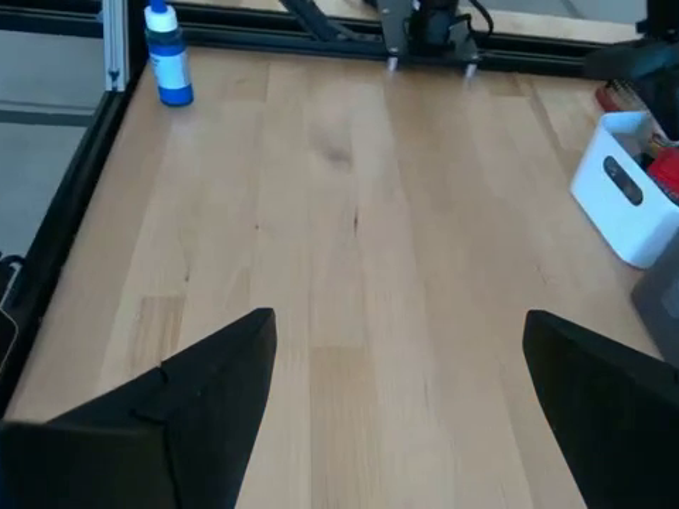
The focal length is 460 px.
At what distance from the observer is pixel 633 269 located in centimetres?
41.7

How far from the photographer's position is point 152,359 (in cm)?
32.5

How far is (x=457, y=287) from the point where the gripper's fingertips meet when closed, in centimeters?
29.1

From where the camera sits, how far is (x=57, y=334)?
1.086ft

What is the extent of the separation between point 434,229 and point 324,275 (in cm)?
11.7

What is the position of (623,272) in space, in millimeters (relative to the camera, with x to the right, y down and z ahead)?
(264, 16, 413)

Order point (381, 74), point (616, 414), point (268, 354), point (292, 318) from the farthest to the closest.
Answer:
point (381, 74), point (292, 318), point (268, 354), point (616, 414)

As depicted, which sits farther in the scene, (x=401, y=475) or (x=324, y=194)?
(x=324, y=194)

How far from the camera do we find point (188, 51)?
570 millimetres

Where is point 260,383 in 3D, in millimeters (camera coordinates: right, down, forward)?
(-16, 26, 95)

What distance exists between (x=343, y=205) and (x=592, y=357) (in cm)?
36.3

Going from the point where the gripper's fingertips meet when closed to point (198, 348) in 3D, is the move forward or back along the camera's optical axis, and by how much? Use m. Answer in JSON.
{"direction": "back", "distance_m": 0.025}

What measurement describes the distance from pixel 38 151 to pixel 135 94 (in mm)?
1312

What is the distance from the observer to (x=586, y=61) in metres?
0.37

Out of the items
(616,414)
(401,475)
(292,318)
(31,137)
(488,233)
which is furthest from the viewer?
(31,137)

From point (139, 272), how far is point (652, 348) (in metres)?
0.42

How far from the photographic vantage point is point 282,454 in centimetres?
29.3

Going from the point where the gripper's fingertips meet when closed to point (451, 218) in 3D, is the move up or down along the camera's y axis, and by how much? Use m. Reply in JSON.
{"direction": "up", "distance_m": 0.053}

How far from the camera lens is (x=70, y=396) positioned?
0.31 metres

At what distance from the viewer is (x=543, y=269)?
40.7cm

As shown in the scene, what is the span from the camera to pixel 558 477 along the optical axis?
298 millimetres

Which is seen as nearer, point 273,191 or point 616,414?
point 616,414

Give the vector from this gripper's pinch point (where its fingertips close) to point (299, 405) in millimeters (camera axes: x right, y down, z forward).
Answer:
(-43, 84, 205)

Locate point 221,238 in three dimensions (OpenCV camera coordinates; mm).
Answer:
(-100, -14, 396)

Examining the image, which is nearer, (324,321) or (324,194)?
(324,321)

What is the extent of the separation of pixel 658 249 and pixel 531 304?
12.5 centimetres

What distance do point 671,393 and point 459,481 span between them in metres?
0.26
